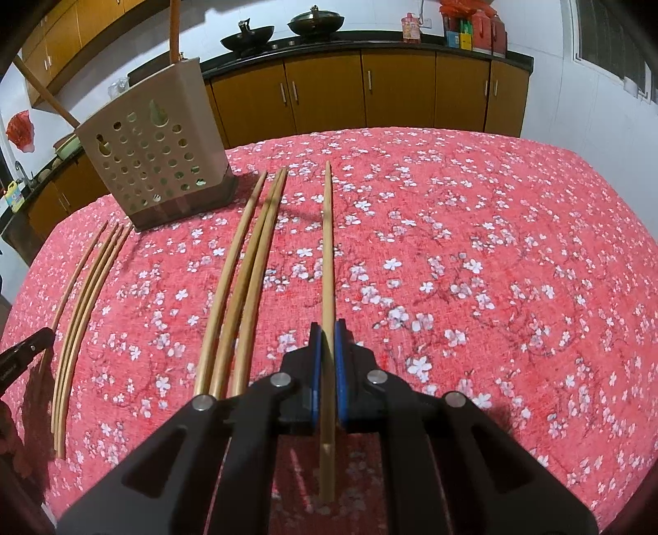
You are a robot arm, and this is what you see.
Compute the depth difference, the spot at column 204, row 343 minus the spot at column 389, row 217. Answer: -2.3 inches
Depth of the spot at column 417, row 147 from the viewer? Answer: 10.4 inches
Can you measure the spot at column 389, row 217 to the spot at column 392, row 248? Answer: 1.3 inches
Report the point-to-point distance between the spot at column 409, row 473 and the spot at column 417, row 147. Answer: 12.1 inches
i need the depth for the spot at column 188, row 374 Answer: 4.7 inches
